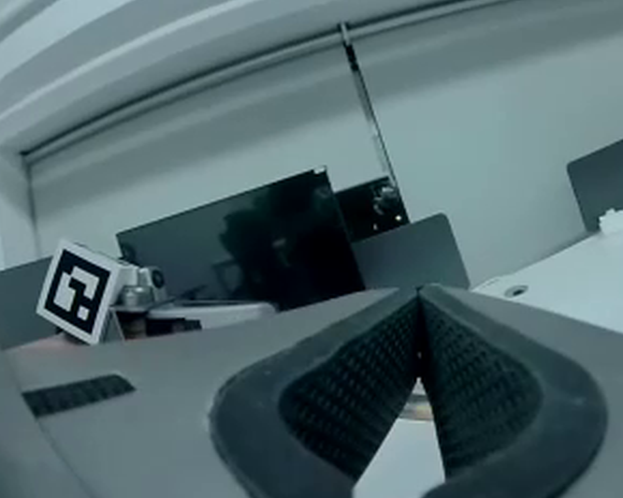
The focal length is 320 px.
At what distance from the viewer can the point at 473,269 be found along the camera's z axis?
1.135 meters

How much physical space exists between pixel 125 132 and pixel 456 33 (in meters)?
1.498

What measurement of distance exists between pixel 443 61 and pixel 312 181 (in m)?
0.771

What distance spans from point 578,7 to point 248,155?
159.7cm

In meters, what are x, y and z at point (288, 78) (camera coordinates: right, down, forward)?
(-0.120, -0.647, 1.181)

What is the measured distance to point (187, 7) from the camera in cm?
104.0

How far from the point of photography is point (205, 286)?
0.887 meters

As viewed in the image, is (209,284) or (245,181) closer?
(209,284)

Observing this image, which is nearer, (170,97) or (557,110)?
(557,110)

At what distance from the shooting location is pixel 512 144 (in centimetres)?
101.3

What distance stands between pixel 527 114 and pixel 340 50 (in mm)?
801

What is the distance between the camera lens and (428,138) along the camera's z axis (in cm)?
108.8

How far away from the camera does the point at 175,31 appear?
1.060 metres

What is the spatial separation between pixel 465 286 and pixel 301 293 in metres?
0.444

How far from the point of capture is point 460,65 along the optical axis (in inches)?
39.49

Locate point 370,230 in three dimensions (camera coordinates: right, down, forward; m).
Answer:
(0.211, -0.061, 1.204)

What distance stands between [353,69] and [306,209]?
0.689 metres

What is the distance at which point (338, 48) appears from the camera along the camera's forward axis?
1.113 m

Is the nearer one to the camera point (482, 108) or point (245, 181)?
point (482, 108)

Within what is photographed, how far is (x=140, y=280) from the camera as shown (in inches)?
12.61

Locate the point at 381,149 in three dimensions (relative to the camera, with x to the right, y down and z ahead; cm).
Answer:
(24.6, -35.8, 114.0)
